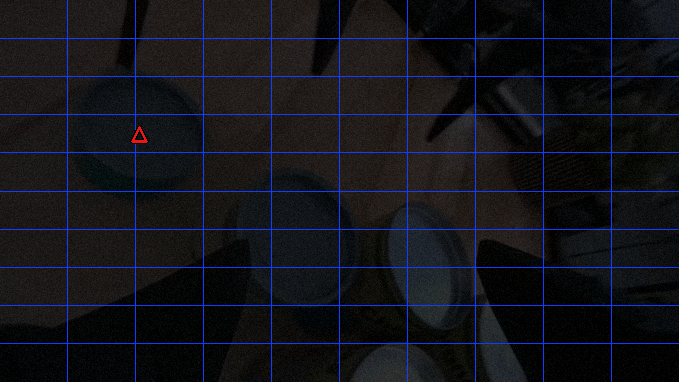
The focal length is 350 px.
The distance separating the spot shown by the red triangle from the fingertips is six inches.
